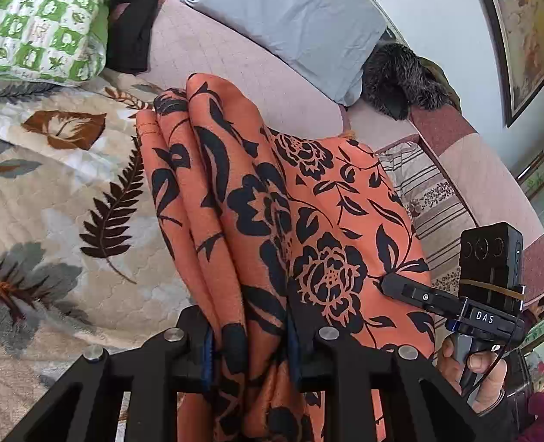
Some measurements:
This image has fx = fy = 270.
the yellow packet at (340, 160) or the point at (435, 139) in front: Yellow packet not visible.
distance the point at (219, 58) to the point at (299, 92): 252 mm.
pixel of the grey pillow: (291, 5)
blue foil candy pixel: Not in view.
